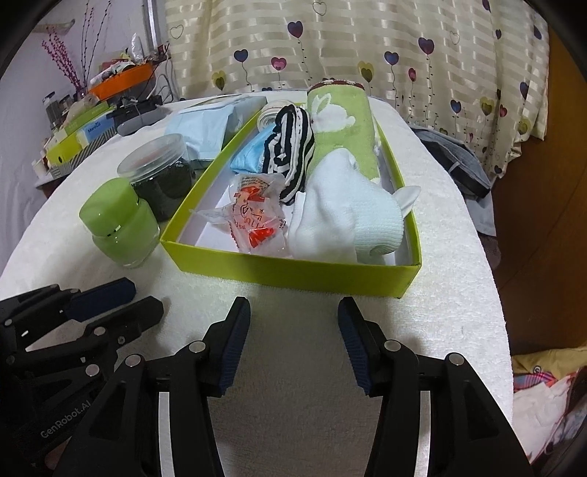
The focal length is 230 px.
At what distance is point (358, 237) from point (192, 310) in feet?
0.349

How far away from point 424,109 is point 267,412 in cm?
90.1

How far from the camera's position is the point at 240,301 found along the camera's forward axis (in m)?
0.112

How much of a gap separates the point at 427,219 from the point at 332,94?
131 mm

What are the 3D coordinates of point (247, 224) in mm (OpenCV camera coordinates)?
(-27, -13, 136)

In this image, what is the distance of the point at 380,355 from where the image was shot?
7.1 centimetres

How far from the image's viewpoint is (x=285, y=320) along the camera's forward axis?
123 millimetres

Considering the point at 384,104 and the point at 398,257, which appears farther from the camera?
the point at 384,104

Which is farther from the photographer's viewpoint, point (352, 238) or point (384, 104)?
point (384, 104)

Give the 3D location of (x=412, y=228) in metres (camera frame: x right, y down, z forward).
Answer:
(0.071, -0.010, 0.119)

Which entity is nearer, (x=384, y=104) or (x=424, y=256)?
(x=424, y=256)

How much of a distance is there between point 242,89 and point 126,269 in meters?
0.691

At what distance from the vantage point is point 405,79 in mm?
505

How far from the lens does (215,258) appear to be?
0.123m

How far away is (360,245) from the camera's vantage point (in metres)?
0.107

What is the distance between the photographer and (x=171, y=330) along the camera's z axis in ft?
0.390

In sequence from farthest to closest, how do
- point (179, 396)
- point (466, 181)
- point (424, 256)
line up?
point (466, 181) > point (424, 256) > point (179, 396)

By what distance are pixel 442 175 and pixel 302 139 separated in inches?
6.96

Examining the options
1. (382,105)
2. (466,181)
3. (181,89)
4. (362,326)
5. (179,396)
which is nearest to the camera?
(179,396)

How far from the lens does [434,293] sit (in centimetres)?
12.4

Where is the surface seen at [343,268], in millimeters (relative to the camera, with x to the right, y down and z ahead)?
(25, 11, 109)

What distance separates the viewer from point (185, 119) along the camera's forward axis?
195 millimetres

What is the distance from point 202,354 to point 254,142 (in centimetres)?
18.3
